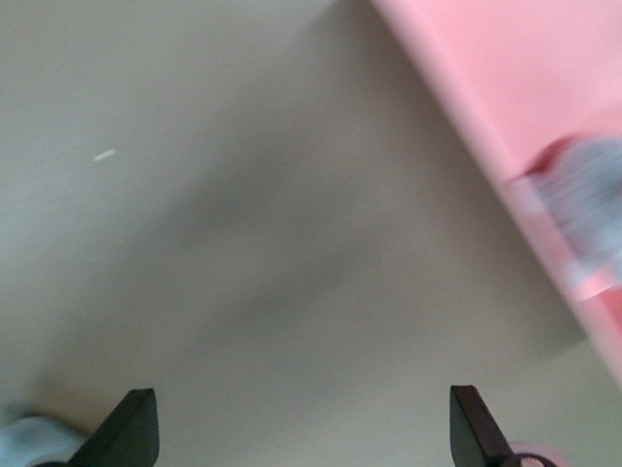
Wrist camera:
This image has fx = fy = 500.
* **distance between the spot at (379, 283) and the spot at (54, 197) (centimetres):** 23.6
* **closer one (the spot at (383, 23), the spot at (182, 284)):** spot at (383, 23)
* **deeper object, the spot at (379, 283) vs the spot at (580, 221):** spot at (379, 283)
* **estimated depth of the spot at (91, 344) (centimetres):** 40.0
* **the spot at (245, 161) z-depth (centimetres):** 33.1
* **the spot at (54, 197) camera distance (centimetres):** 34.2
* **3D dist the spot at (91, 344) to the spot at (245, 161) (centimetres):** 19.9
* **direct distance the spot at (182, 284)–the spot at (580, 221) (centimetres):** 27.9
